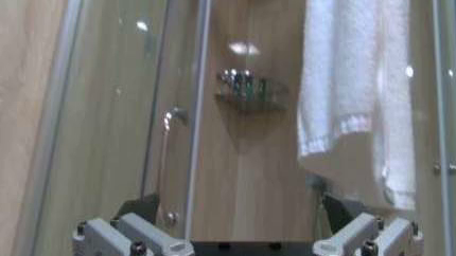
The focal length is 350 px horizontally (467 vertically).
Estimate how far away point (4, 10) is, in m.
0.81
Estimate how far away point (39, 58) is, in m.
0.86
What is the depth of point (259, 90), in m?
1.44
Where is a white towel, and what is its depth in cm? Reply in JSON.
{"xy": [353, 97], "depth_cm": 43.5}
